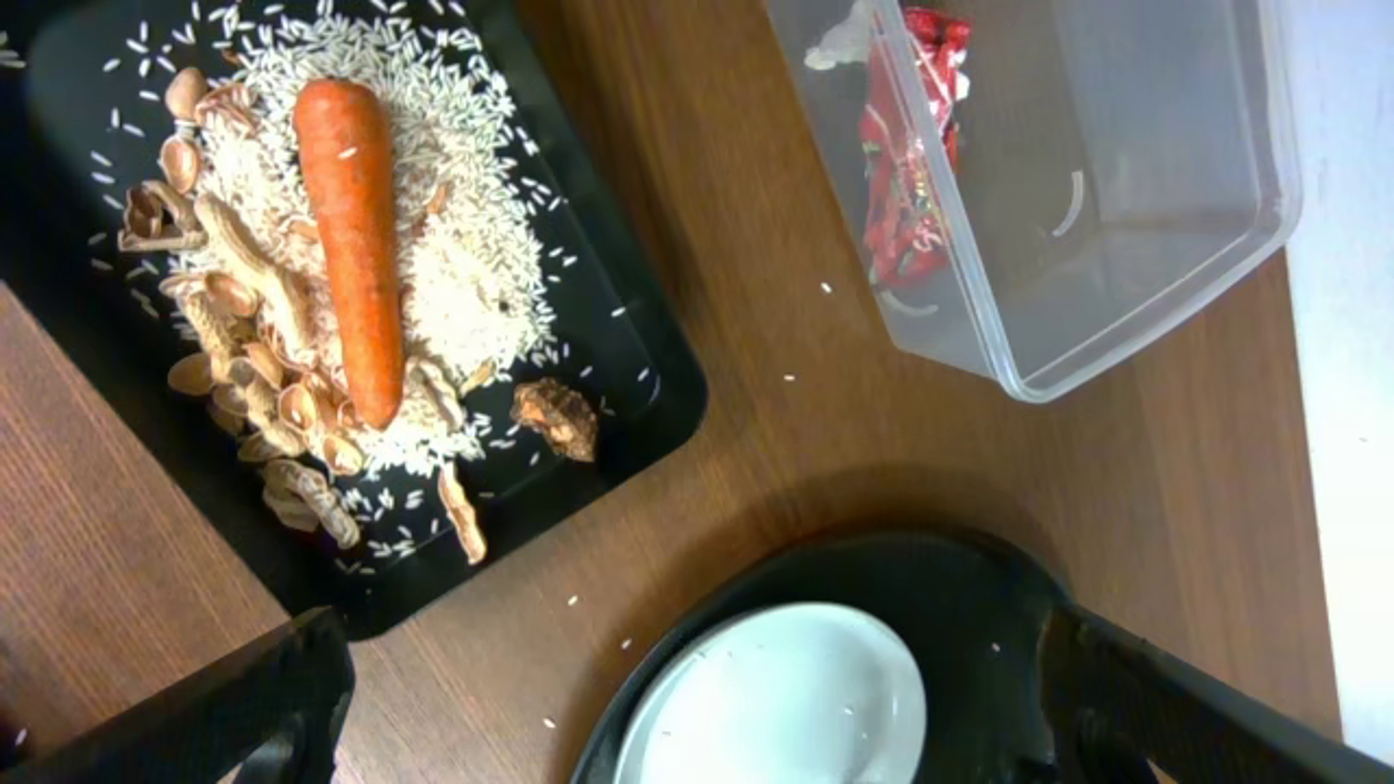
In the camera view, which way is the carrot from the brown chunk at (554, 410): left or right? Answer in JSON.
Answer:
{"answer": "left"}
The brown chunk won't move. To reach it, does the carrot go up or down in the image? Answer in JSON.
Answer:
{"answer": "down"}
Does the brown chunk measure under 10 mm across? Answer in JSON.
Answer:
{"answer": false}
